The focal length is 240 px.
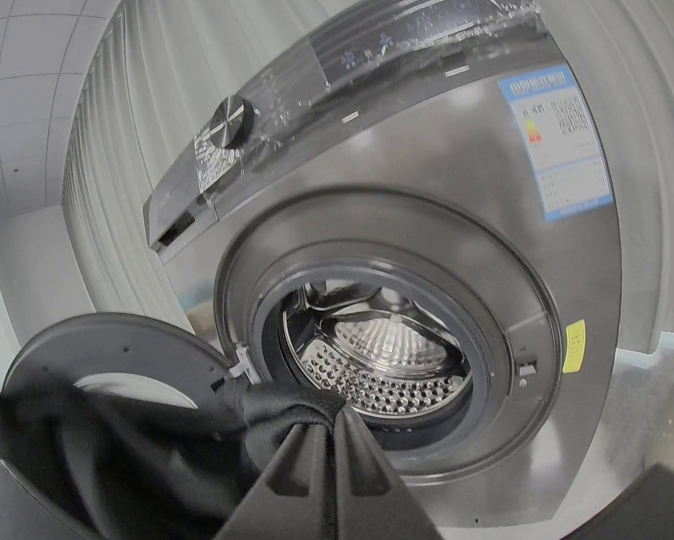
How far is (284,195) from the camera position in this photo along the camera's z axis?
0.748ft

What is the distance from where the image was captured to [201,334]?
39.6 cm

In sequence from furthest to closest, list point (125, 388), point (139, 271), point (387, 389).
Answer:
point (139, 271), point (387, 389), point (125, 388)

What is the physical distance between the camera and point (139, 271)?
4.155 ft

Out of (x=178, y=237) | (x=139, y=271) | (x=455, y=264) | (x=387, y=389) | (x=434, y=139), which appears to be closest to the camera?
(x=434, y=139)

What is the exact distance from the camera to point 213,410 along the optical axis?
307 mm

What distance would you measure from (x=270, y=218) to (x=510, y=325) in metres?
0.262

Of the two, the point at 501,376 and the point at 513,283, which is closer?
the point at 513,283

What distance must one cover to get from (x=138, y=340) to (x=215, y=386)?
136 mm

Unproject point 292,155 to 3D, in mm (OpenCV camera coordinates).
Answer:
(-41, -108, 208)

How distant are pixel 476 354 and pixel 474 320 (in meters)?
0.037

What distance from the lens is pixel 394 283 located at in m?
0.217

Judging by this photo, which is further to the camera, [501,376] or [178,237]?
[178,237]

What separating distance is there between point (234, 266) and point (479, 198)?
28.6 cm

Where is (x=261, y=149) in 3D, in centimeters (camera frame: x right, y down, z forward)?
(-7.3, -12.0, 21.4)

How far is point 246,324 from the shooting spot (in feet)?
1.096

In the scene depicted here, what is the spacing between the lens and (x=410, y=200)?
0.189m

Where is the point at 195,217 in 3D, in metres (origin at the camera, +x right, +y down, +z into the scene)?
(-0.192, -0.074, 0.290)

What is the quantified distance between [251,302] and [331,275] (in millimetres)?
135

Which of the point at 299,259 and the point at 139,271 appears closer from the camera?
the point at 299,259

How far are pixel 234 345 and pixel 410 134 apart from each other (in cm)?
38.2

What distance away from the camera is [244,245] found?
0.279 meters

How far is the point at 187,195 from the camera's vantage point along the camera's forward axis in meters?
0.274
